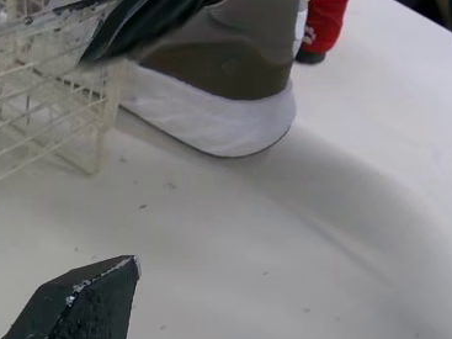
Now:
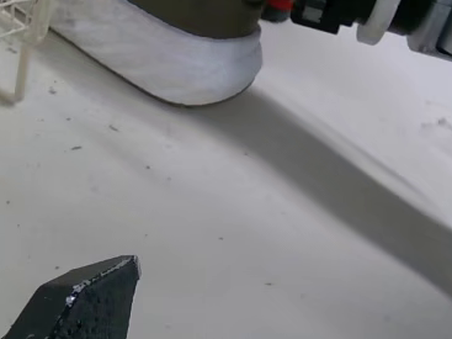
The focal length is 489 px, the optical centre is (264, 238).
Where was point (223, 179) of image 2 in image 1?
[266, 219]
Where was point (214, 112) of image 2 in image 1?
[259, 160]
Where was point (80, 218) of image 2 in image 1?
[149, 264]
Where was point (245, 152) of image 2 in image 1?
[285, 192]
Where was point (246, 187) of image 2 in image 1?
[287, 225]
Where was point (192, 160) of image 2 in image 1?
[239, 205]
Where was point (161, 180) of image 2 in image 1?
[213, 226]
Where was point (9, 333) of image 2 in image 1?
on the gripper
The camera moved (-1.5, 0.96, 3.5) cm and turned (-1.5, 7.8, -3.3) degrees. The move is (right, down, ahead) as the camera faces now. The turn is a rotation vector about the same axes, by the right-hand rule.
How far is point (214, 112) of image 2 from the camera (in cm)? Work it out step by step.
Match in image 1: (259, 160)
Lens distortion: small
With the camera's turn undone = (259, 160) rotated by (1.5, -7.8, 3.3) degrees = (197, 144)
Shift in y = 144 − 112 = 32 px
Pixels from centre = 144 − 238 = -94 px
Depth = (focal length × move down − pixels from centre × move ahead) / shift = (489 × 0.96 − (-94) × 3.5) / 32 = (469.44 − (-329)) / 32 = 798.44 / 32 = 25.0 cm
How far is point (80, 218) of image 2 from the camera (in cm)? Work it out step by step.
Match in image 1: (149, 264)
Lens distortion: small
With the camera's turn undone = (149, 264) rotated by (1.5, -7.8, 3.3) degrees = (75, 243)
Shift in y = 243 − 218 = 25 px
Pixels from centre = 243 − 238 = 5 px
Depth = (focal length × move down − pixels from centre × move ahead) / shift = (489 × 0.96 − 5 × 3.5) / 25 = (469.44 − 17.5) / 25 = 451.94 / 25 = 18.1 cm
